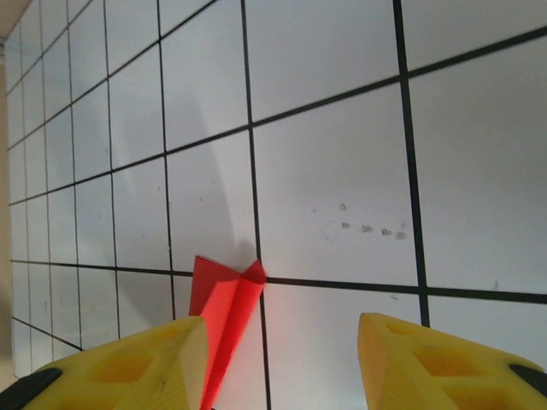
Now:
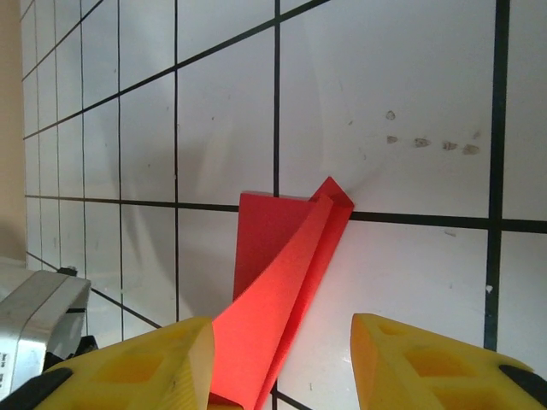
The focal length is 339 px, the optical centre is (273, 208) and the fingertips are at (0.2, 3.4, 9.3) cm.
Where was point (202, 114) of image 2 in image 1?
[191, 194]
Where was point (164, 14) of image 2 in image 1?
[152, 109]
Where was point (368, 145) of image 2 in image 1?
[329, 229]
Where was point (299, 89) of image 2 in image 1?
[272, 181]
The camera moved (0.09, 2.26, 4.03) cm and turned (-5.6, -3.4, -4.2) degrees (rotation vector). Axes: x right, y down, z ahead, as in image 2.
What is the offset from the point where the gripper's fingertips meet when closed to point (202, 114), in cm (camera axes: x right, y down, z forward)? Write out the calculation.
Match in image 1: (191, 194)
Lens distortion: small
With the camera's turn undone = (191, 194) rotated by (5.6, 3.4, 4.2) degrees = (214, 156)
Shift in y = 156 - 114 = 42 px
Pixels from centre = 156 - 208 = -52 px
Depth = (focal length * move down - pixels from centre * move ahead) / shift = (339 * 2.26 - (-52) * 4.03) / 42 = (766.14 - (-209.56)) / 42 = 975.7 / 42 = 23.2 cm
Right of the camera = (x - centre x) * depth / focal length = (202 - 273) * 23.2 / 339 = -4.9 cm
Down from the camera = (y - centre y) * depth / focal length = (114 - 208) * 23.2 / 339 = -6.4 cm
From the fingertips = (right, down, depth) - fingertips = (-4.9, -6.4, 23.2) - (0.2, 3.4, 9.3) = (-5.1, -9.8, 13.9) cm
Between the fingers? no
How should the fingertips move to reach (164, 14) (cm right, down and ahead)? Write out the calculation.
Match in image 1: (152, 109)
Lens distortion: small
With the camera's turn undone = (152, 109) rotated by (5.6, 3.4, 4.2) degrees = (179, 66)
Shift in y = 66 - 14 = 52 px
Pixels from centre = 66 - 208 = -142 px
Depth = (focal length * move down - pixels from centre * move ahead) / shift = (339 * 2.26 - (-142) * 4.03) / 52 = (766.14 - (-572.26)) / 52 = 1338.4 / 52 = 25.7 cm
Right of the camera ≈ -8.4 cm
Down from the camera ≈ -14.8 cm
From the fingertips = (right, down, depth) - fingertips = (-8.4, -14.8, 25.7) - (0.2, 3.4, 9.3) = (-8.6, -18.2, 16.4) cm
Between the fingers? no
